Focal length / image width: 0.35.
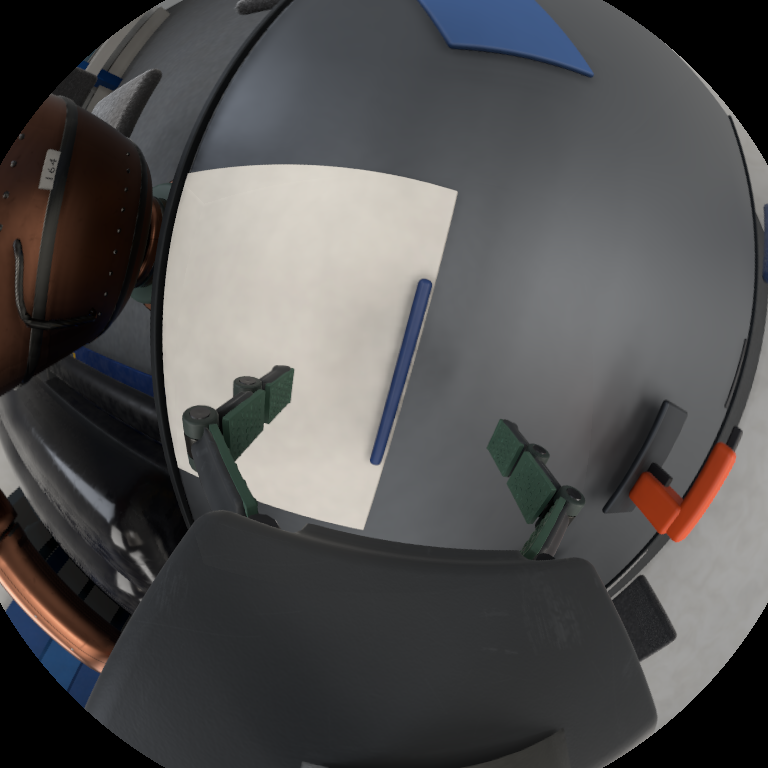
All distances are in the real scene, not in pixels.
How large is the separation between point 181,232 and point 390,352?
0.838ft

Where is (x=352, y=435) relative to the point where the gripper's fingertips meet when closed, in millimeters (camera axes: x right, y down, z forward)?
(-39, 33, 85)

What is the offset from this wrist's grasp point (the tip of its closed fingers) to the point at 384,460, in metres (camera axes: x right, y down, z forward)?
(-0.008, 0.060, 0.094)

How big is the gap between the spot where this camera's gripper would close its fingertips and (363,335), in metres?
0.082

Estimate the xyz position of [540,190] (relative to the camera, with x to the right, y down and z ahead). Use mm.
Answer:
(144, -178, 169)

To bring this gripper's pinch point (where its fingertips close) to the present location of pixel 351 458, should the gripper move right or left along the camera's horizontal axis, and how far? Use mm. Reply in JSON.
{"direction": "left", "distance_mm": 41}

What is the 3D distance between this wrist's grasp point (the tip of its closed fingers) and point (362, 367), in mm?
75

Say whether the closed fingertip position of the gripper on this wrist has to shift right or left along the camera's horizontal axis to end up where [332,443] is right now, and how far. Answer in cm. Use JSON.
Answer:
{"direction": "left", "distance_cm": 6.0}

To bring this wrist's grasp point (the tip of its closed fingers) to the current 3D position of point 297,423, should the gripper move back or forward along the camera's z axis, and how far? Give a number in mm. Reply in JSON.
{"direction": "forward", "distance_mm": 84}

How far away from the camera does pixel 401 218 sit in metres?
0.187

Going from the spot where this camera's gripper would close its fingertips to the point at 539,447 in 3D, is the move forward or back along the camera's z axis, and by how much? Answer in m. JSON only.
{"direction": "back", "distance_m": 0.034}

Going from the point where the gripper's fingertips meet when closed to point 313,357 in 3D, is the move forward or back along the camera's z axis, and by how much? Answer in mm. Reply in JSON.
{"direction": "forward", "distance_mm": 60}

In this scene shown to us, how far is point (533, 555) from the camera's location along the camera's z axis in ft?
0.212

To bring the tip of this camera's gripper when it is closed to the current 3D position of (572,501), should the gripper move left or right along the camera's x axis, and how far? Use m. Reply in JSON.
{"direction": "right", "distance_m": 0.076}

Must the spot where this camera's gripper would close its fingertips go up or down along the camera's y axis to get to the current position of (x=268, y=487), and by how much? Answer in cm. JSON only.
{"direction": "down", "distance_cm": 10.8}

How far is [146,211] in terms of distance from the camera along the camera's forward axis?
22.9 cm

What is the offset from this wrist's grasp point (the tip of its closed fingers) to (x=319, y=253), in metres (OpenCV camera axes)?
(-0.062, -0.126, 0.030)

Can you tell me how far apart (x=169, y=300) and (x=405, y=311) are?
0.252m

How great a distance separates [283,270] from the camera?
204 mm

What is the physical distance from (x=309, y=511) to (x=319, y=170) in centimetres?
36.5
